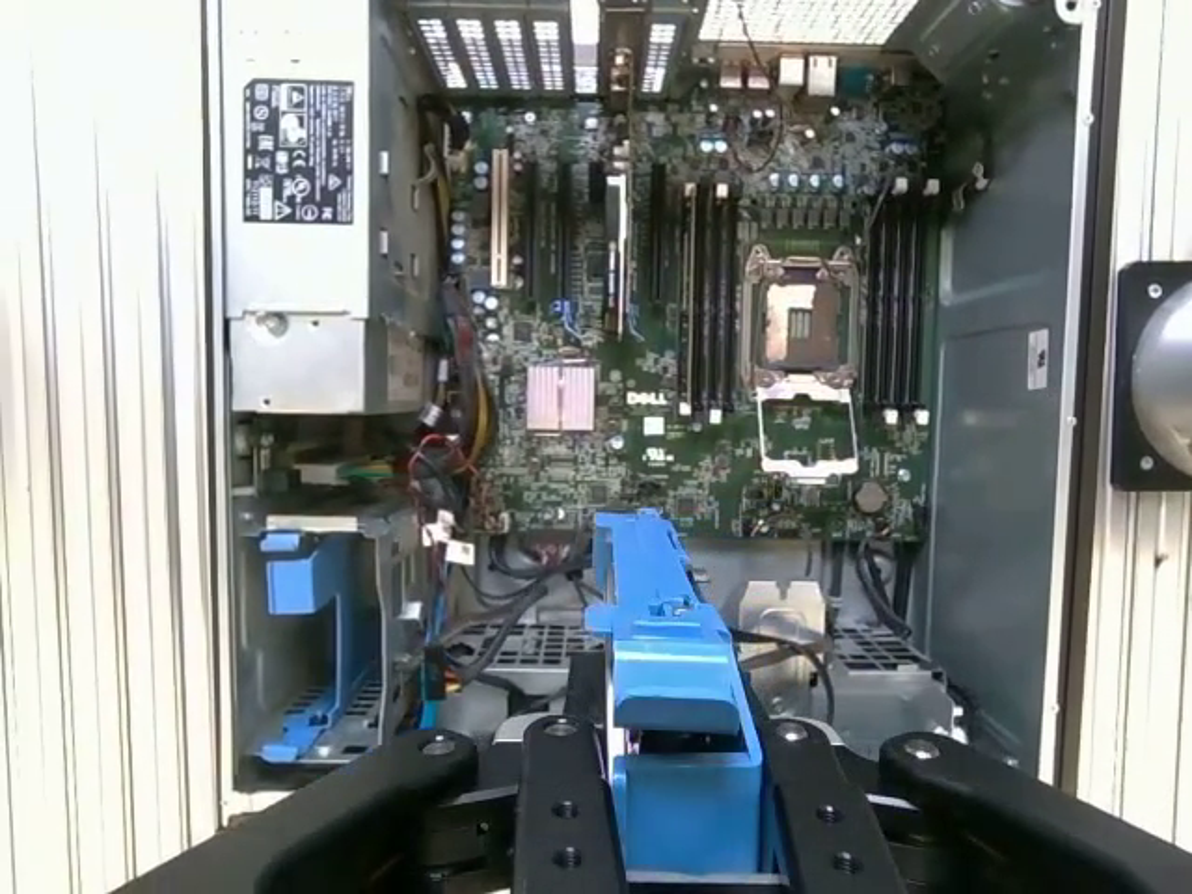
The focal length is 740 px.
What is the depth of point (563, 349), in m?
0.492
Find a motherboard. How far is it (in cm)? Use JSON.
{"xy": [701, 293], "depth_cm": 48.8}
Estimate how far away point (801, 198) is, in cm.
48.7
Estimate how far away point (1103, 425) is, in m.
0.528
